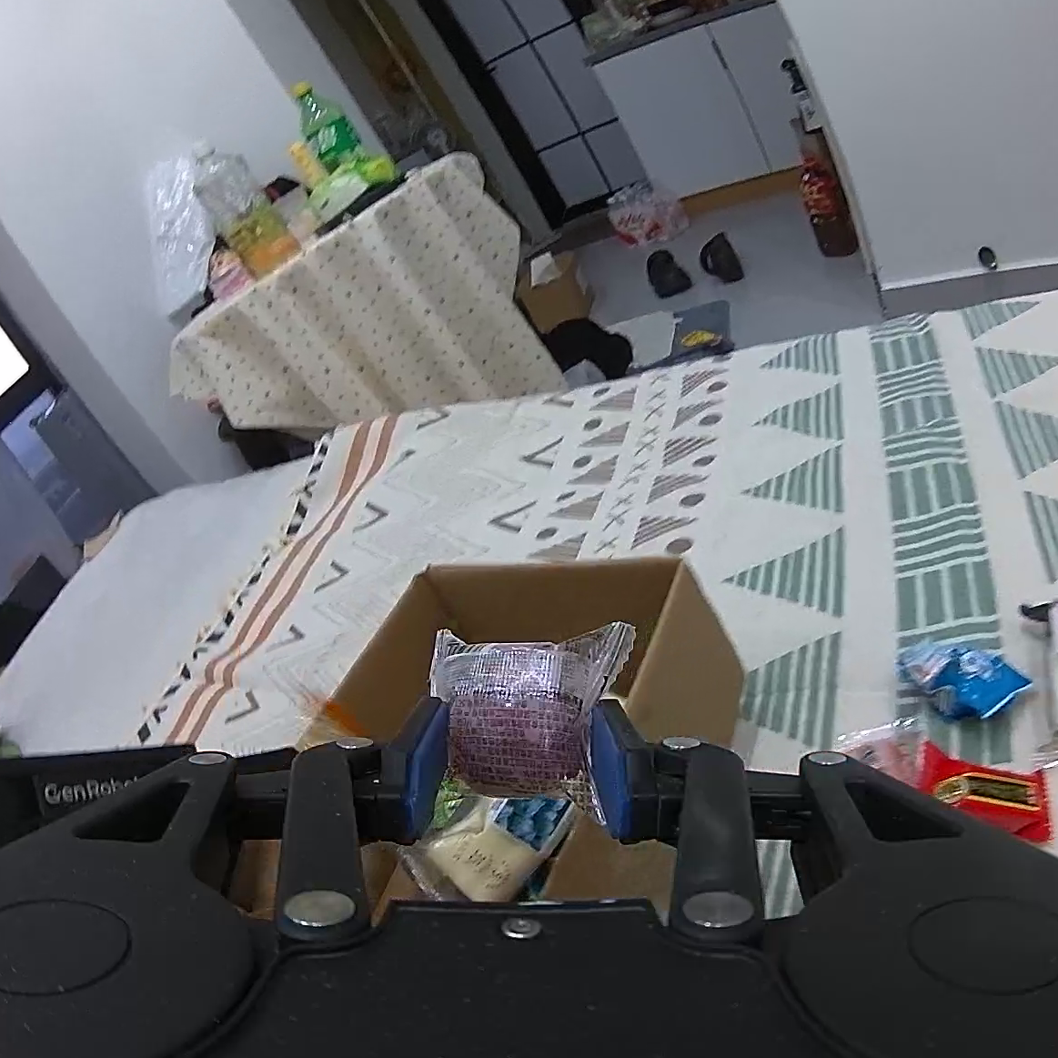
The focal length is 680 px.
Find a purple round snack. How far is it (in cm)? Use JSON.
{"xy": [516, 710], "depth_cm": 12.9}
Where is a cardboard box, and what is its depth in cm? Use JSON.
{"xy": [693, 668], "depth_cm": 25.5}
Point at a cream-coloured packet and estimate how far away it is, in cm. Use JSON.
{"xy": [474, 850], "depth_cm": 26.1}
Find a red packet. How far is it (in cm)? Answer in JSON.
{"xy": [989, 790], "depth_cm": 19.0}
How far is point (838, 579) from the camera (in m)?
0.340
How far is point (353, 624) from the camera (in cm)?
55.1
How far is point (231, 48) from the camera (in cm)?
128.9
